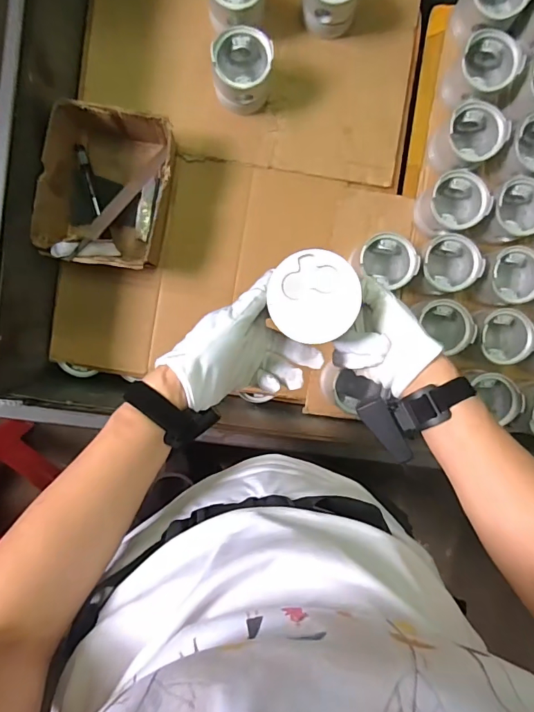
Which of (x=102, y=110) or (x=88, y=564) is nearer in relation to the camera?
(x=88, y=564)

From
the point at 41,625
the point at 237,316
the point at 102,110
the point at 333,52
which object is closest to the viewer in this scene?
the point at 41,625

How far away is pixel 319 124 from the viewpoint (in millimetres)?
715

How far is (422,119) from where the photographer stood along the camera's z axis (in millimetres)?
724

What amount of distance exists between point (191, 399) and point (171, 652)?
181 millimetres

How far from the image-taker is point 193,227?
0.722 m

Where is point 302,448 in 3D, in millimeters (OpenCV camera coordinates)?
(46, 120, 587)

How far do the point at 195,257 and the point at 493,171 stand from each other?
0.492 metres

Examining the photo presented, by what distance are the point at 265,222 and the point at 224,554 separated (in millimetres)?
544

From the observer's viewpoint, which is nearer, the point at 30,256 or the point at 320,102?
the point at 30,256

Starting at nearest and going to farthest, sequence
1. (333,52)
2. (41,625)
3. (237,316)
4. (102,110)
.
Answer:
(41,625) → (237,316) → (102,110) → (333,52)

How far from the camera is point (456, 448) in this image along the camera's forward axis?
1.309 feet

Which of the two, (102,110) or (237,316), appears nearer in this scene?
(237,316)

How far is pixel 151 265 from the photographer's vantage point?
2.325ft

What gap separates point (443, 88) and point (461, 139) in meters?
0.087

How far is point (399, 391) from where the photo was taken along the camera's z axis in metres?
0.448

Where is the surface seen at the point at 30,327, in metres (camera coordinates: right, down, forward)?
(-0.341, -0.041, 0.652)

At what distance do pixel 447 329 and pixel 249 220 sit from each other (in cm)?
35.5

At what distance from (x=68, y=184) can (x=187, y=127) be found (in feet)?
0.668

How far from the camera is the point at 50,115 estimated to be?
24.19 inches

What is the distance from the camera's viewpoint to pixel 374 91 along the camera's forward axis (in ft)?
2.350

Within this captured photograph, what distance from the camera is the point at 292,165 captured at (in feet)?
2.344

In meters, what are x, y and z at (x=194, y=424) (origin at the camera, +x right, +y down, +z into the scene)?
(-0.065, 0.061, 0.401)
